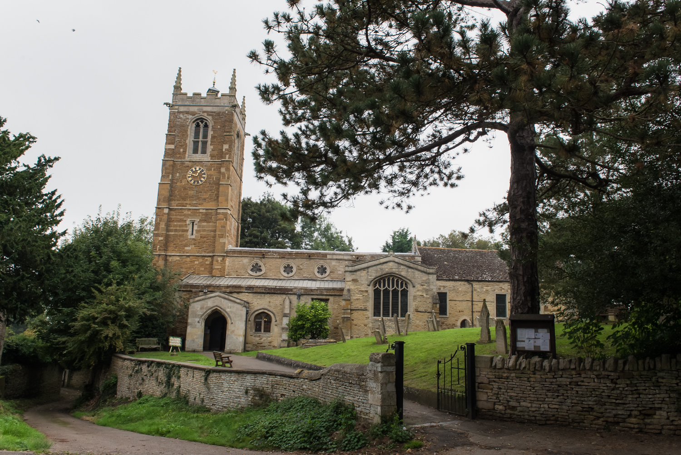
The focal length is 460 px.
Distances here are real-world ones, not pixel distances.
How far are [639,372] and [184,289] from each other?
24.6m

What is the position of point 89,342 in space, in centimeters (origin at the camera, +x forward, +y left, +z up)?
(1969, 1064, -489)

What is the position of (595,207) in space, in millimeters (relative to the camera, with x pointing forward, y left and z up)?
(8883, -4880, 382)

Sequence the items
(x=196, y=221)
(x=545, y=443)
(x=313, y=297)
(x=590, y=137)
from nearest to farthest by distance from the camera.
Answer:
1. (x=545, y=443)
2. (x=590, y=137)
3. (x=313, y=297)
4. (x=196, y=221)

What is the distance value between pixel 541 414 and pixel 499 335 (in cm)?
489

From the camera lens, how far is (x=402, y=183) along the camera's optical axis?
40.4ft

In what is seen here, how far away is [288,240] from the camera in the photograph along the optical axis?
156 ft

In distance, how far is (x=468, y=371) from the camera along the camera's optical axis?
910 cm

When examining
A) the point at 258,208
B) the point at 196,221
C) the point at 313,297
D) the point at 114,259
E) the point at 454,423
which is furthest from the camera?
the point at 258,208

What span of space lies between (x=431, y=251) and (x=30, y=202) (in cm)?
2458

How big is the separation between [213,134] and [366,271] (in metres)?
16.0

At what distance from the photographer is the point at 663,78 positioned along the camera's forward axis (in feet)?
21.8

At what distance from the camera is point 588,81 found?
707 centimetres

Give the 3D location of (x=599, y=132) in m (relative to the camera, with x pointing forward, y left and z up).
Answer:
(8.49, -4.73, 1.74)

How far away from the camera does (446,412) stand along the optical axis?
9.88m

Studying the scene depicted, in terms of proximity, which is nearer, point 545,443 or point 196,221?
point 545,443

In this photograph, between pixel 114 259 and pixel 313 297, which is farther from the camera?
pixel 313 297

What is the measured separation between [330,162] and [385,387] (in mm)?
4643

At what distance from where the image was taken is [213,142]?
34344 mm

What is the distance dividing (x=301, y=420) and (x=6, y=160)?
14426 mm

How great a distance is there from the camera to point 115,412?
52.3 ft

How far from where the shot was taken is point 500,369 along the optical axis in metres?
8.91
